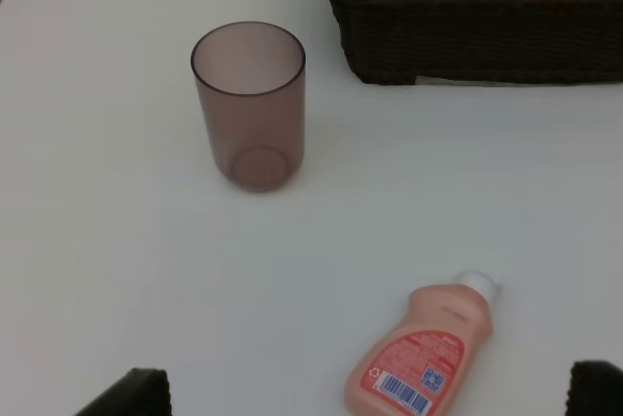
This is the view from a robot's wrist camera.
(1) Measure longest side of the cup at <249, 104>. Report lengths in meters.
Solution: 0.112 meters.
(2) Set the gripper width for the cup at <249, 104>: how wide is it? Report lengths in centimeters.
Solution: 6.3 centimeters.
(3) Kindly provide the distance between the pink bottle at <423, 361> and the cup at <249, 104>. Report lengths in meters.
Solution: 0.179 meters.
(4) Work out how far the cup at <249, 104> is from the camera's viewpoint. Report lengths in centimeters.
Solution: 38.3 centimeters.
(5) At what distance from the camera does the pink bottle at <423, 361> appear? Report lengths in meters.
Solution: 0.363 meters.
